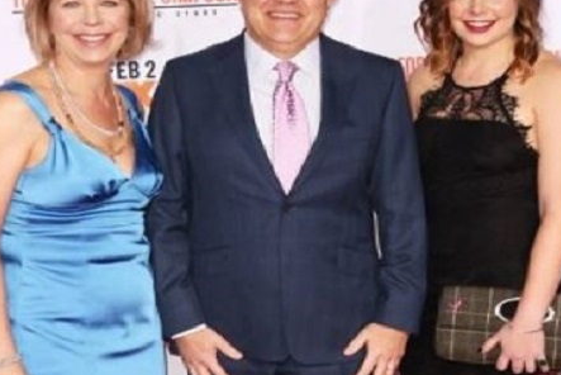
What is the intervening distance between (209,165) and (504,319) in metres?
0.70

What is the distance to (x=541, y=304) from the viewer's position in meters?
2.12

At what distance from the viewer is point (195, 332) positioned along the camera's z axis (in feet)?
7.14

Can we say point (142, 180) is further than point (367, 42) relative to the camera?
No

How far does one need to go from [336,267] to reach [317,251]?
6 centimetres

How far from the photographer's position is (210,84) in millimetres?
2170

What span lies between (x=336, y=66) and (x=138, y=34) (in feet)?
1.43

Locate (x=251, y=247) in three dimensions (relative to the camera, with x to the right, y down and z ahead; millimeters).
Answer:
(-61, 126, 2140)

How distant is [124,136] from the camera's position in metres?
2.18

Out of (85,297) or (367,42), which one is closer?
(85,297)

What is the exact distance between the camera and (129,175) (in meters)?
2.11

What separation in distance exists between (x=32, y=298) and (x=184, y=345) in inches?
13.6

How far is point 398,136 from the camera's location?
2.16m

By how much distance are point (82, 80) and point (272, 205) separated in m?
0.48

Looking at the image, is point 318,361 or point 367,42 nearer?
point 318,361

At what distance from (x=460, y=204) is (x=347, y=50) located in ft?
1.36

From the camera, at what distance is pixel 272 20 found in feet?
7.03

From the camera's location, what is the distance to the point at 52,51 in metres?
2.14

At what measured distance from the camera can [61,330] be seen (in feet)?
6.79

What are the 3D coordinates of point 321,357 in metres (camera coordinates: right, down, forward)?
(0.09, 0.36, 2.18)

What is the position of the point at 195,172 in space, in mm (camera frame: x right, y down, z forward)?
(-180, -31, 2168)
